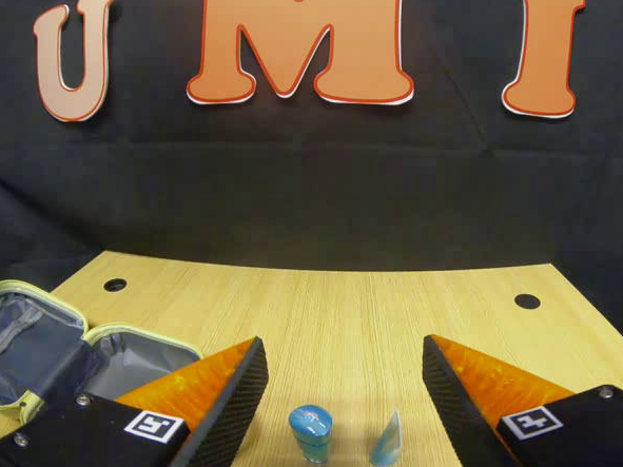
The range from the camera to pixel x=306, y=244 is 635 mm.
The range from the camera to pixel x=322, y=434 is 237 mm.
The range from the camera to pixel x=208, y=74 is 459 mm.
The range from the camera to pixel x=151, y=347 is 409 mm.
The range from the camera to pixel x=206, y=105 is 492 mm.
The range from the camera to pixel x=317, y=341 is 511 mm.
